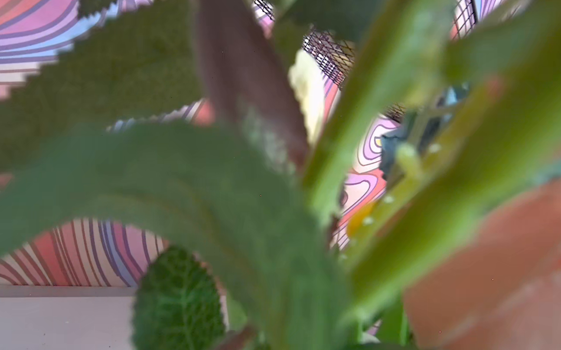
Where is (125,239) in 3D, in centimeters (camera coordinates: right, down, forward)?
(-21.7, 8.4, 38.1)

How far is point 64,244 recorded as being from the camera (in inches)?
12.95

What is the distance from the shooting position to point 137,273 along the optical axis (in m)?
0.415

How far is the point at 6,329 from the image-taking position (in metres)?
0.250

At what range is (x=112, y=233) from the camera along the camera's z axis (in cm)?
36.5

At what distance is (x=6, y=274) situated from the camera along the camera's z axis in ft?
0.977

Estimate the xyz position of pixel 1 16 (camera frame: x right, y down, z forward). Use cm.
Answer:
(-23.5, -12.5, 22.3)

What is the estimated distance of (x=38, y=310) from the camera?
283mm

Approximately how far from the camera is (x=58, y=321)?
0.942 feet

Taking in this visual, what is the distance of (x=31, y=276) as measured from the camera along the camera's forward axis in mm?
316

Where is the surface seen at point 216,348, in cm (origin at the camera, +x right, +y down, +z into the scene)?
(-1.5, 3.9, 6.7)

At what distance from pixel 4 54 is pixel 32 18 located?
0.039 metres

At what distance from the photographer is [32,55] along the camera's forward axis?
24.5cm
